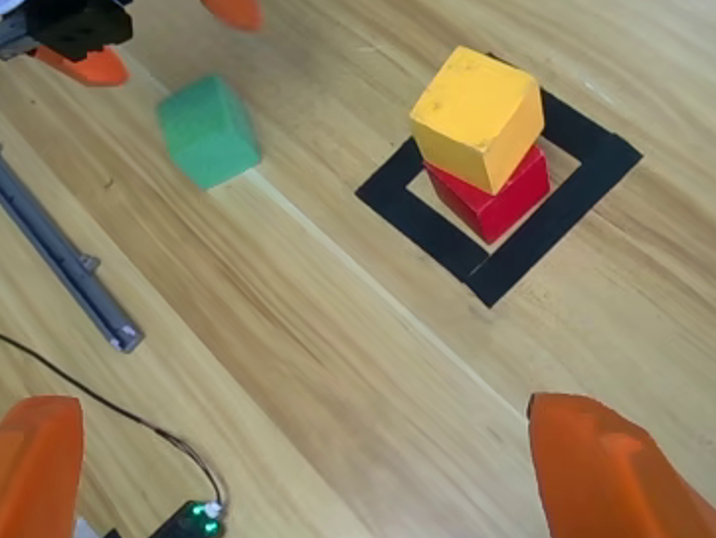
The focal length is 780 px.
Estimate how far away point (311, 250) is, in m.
0.430
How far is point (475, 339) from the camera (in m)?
0.383
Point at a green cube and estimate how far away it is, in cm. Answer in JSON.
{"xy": [208, 133], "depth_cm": 42.3}
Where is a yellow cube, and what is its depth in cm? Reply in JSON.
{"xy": [477, 119], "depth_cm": 32.1}
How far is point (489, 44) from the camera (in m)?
0.415
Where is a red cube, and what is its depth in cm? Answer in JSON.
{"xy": [495, 214], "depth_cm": 37.0}
